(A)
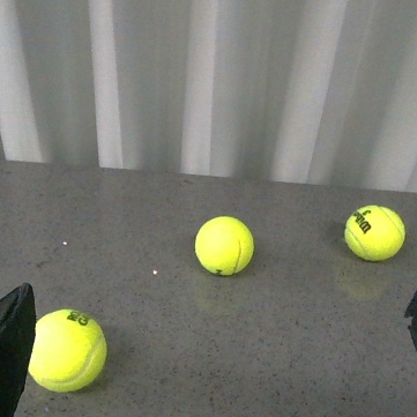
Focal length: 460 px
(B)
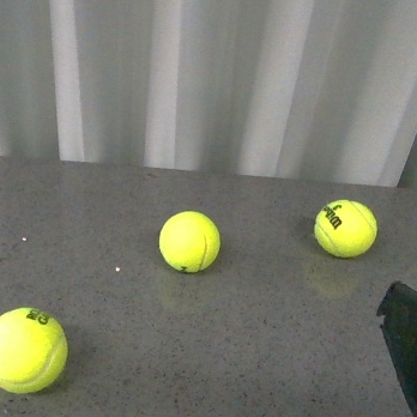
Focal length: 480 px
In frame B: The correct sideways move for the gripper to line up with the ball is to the left.
